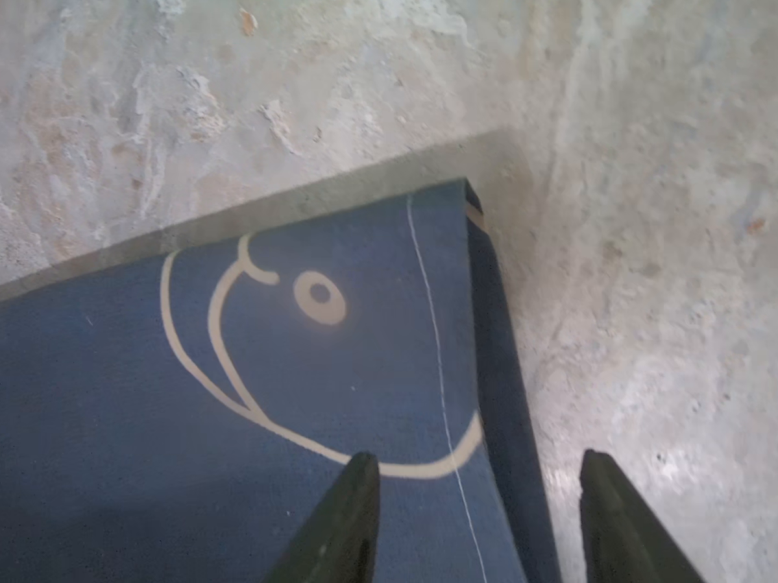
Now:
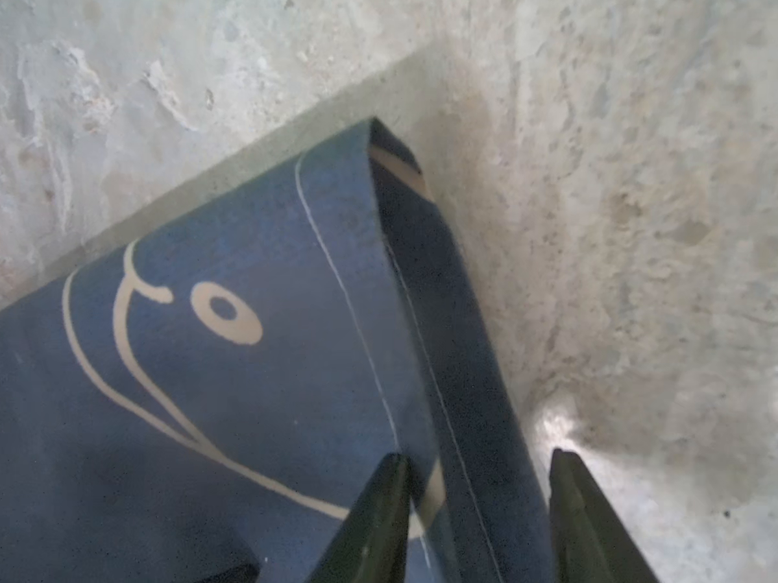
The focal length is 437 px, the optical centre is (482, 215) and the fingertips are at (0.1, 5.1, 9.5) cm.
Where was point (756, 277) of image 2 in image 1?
[686, 301]
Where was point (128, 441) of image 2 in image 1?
[177, 401]
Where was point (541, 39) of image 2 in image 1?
[571, 140]
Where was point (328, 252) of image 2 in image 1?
[422, 261]
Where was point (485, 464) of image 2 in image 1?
[506, 412]
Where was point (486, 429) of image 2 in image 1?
[503, 394]
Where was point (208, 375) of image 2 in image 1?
[281, 347]
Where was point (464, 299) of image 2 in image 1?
[499, 301]
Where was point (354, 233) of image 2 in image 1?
[447, 250]
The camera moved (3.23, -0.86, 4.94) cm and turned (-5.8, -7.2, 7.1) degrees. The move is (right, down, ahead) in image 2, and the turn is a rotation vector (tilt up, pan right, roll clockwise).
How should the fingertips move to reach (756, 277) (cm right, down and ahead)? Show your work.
Match in image 1: (686, 301)
Lens distortion: small, but non-square pixels can throw off triangulation
Depth by eye ≈ 8.5 cm
Right of the camera = (x - centre x) * depth / focal length = (756 - 482) * 8.5 / 437 = 5.3 cm
Down from the camera = (y - centre y) * depth / focal length = (277 - 215) * 8.5 / 437 = 1.2 cm
Offset = (right, down, depth) - fingertips = (5.3, 1.2, 8.5) - (0.1, 5.1, 9.5) = (5.2, -3.9, -1.0) cm
Between the fingers? no
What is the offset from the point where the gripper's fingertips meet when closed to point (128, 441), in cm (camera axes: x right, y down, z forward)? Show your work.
Match in image 1: (177, 401)
Lens distortion: small
Without the rotation = (177, 401) rotated by (5.8, 7.2, -7.1) degrees = (281, 369)
Parallax in x = 281 - 128 = 153 px
Pixels from centre = 281 - 482 = -201 px
Depth = (focal length * move right - pixels from centre * move ahead) / parallax = (437 * 3.23 - (-201) * 4.94) / 153 = (1411.51 - (-992.94)) / 153 = 2404.45 / 153 = 15.7 cm
Right of the camera ≈ -12.8 cm
Down from the camera ≈ 7.6 cm
Offset = (right, down, depth) - fingertips = (-12.8, 7.6, 15.7) - (0.1, 5.1, 9.5) = (-12.9, 2.5, 6.2) cm
Between the fingers? no
